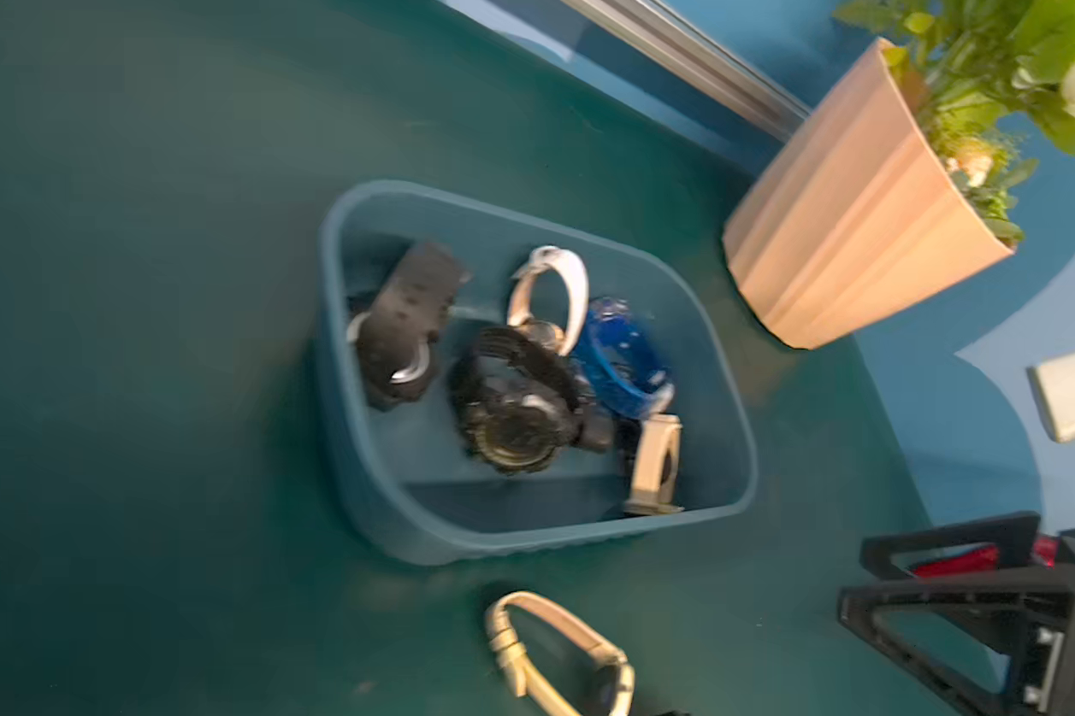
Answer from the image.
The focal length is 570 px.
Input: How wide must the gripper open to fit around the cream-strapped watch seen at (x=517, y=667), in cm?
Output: I'd estimate 4.2 centimetres.
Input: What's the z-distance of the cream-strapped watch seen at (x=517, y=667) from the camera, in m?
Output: The cream-strapped watch seen at (x=517, y=667) sits about 0.257 metres away.
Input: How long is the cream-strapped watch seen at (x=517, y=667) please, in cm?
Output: It comes to about 7.7 centimetres.
